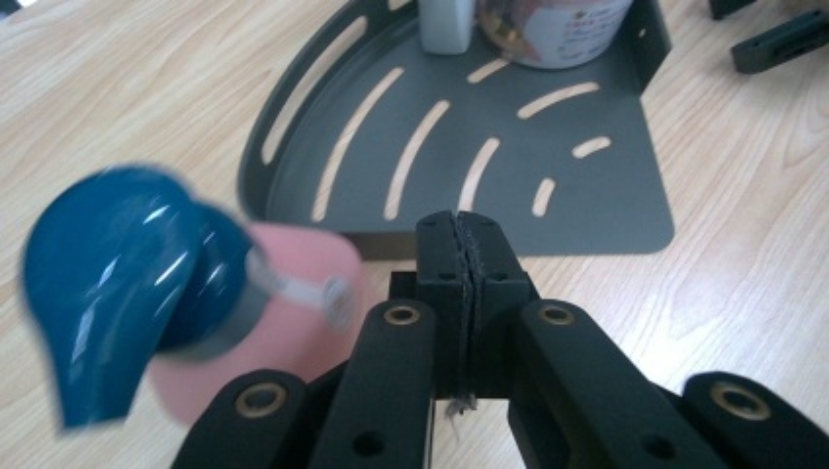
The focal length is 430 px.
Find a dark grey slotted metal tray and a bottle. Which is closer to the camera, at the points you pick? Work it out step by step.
Dark grey slotted metal tray: pixel (605, 217), depth ≈ 22.9 cm
Bottle: pixel (196, 296), depth ≈ 9.1 cm
Depths: 9.1 < 22.9
Answer: bottle
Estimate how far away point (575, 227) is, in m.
0.228
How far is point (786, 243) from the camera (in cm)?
22.2
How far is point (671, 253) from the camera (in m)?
0.222
